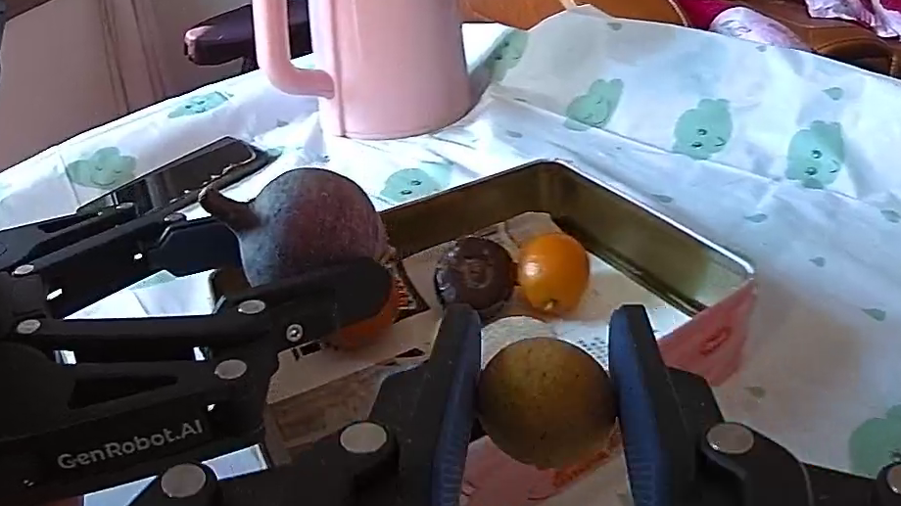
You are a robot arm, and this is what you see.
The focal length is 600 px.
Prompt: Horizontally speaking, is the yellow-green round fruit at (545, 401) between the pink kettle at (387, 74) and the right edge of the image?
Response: yes

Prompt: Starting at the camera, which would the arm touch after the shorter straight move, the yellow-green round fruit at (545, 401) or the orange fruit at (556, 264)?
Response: the yellow-green round fruit

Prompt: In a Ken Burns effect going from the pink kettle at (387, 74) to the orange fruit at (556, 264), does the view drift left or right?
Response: right

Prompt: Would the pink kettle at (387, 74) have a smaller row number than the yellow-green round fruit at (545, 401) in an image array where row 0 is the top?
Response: yes

